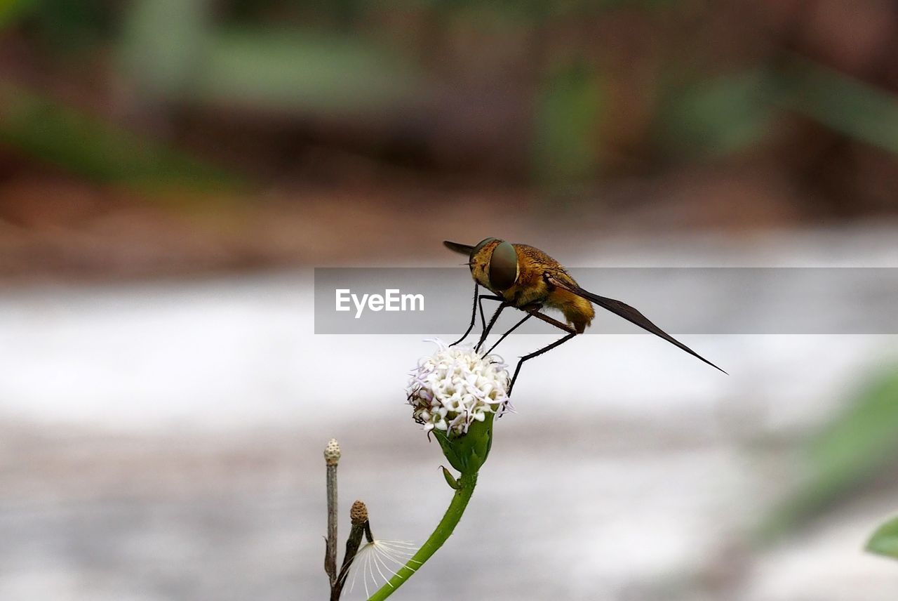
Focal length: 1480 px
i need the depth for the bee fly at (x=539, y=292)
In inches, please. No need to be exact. 4 inches
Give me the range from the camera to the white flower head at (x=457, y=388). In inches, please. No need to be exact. 3 inches
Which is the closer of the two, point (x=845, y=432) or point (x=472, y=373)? point (x=472, y=373)
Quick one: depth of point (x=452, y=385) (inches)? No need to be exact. 3 inches
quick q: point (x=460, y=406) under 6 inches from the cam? yes
